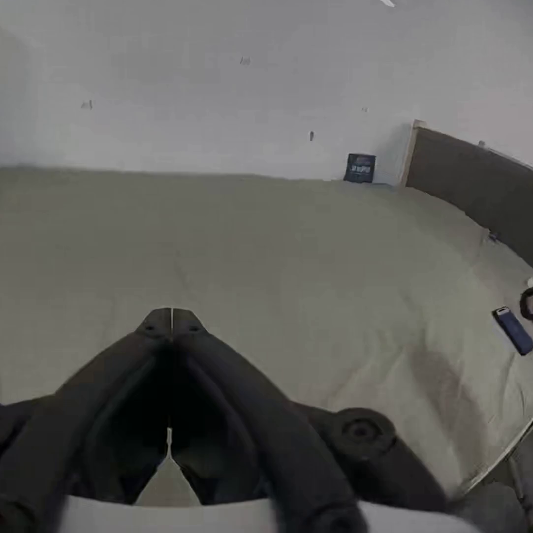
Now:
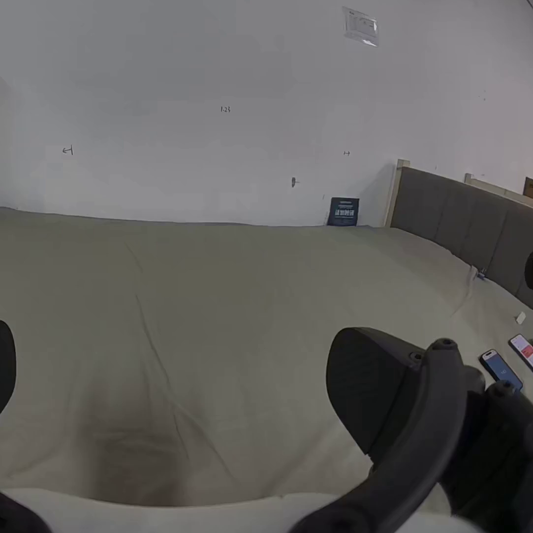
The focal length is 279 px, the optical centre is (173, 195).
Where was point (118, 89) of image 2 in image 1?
[137, 43]
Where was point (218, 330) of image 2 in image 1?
[246, 269]
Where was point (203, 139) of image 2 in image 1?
[222, 91]
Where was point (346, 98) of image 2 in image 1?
[363, 56]
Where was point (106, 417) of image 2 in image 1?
hidden
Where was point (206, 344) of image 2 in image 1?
[236, 282]
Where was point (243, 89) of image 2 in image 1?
[261, 43]
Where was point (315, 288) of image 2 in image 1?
[336, 235]
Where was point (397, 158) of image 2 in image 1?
[413, 118]
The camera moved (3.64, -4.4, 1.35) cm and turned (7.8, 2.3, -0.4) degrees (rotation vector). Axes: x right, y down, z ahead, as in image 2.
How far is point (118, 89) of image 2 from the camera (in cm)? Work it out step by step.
Match in image 1: (137, 43)
Lens distortion: too large to triangulate
Estimated depth ≈ 106.3 cm
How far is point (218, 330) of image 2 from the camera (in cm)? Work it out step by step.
Match in image 1: (246, 269)
Lens distortion: too large to triangulate
Estimated depth ≈ 50.3 cm
